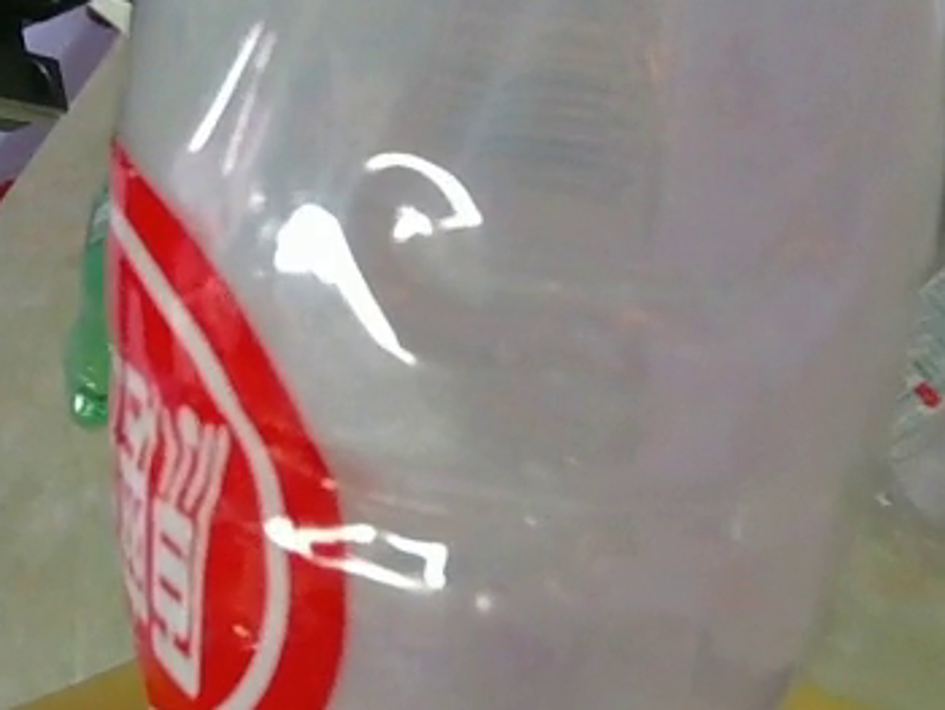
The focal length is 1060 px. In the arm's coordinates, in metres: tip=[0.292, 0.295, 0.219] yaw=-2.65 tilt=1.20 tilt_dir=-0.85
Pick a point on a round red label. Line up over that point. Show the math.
Round red label: pixel (233, 546)
Spot straight below the gripper: below the picture
Gap right in the picture ≈ 0.012 m
Gap up in the picture ≈ -0.007 m (as if seen from straight overhead; perspective puts the point's pixel above the landing spot)
Picture right, in the arm's axes = (cos(yaw), sin(yaw)) = (cos(-2.65), sin(-2.65)) = (-0.882, -0.472)
Picture up, in the arm's axes = (-sin(yaw), cos(yaw)) = (0.472, -0.882)
Move = gap right × picture right + gap up × picture up = 0.012 × (-0.882, -0.472) + (-0.007) × (0.472, -0.882) = (-0.014, 0.001) m
Goal = tip + move = (0.292, 0.295) + (-0.014, 0.001) = (0.278, 0.296) m
Length of the move = √((-0.014)² + 0.001²) = 0.014 m
Lined up before moving (within 0.02 m)? 0.014 < 0.02, so yes
